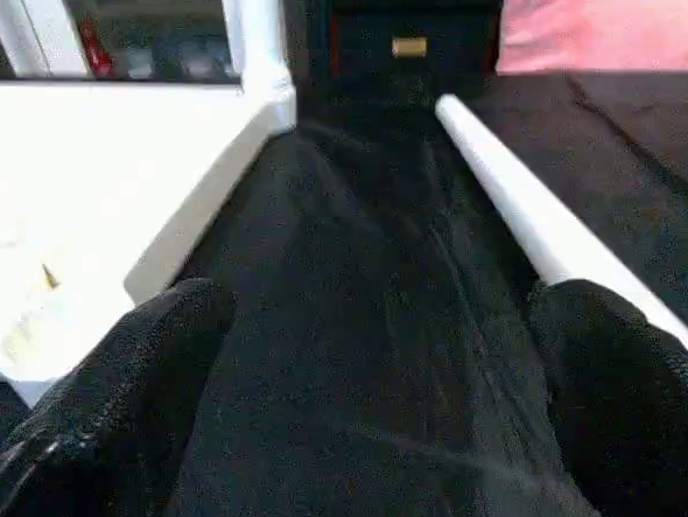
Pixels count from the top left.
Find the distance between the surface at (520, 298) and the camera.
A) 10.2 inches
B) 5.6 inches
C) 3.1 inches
A) 10.2 inches

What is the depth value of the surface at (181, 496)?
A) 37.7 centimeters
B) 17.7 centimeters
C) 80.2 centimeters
B) 17.7 centimeters

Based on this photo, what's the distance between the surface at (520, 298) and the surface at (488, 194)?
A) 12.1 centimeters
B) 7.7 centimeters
A) 12.1 centimeters

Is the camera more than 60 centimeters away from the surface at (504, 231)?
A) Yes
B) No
B) No

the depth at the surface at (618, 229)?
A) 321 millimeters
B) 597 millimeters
A) 321 millimeters

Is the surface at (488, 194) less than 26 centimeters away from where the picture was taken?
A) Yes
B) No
B) No

